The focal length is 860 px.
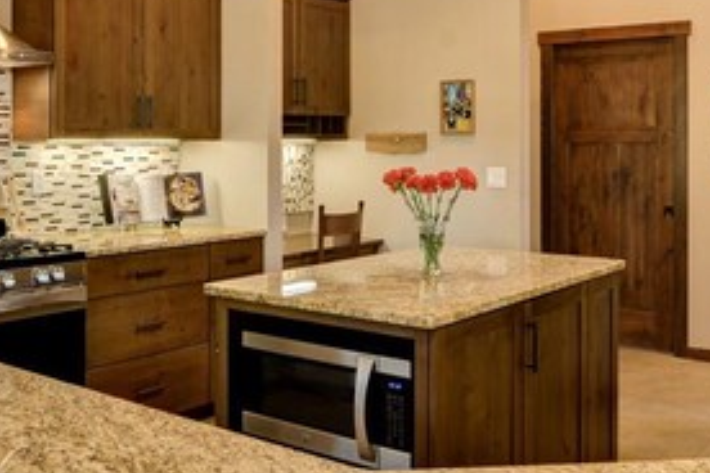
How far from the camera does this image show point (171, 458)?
4.30ft

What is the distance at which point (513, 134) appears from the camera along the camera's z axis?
198 inches

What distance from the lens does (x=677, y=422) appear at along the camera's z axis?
4626mm

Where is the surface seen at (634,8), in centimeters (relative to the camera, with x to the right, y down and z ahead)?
(196, -161, 596)

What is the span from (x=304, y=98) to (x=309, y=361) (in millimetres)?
3068

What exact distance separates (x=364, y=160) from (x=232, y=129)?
3.99 feet

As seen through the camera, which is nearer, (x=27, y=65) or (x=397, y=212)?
(x=27, y=65)

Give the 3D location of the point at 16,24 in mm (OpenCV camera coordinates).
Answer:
(-1703, -1071, 4208)

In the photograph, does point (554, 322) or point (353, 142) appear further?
point (353, 142)

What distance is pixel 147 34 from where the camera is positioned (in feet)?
14.5

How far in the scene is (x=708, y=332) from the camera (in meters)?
5.90

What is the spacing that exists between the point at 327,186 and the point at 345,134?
0.39m

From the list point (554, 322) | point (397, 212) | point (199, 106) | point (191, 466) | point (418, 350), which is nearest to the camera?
point (191, 466)

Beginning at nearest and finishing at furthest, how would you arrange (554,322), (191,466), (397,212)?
(191,466)
(554,322)
(397,212)

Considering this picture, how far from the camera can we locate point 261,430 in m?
2.81

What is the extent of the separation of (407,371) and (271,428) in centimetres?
56

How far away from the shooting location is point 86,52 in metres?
4.12

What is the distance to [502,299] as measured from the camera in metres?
2.67

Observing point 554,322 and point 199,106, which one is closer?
point 554,322

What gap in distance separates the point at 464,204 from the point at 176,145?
69.2 inches

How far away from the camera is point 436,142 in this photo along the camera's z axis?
17.6 ft

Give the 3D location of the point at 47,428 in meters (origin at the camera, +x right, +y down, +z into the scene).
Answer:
(-0.50, 0.31, 1.43)

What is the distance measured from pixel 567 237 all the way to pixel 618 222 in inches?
15.9
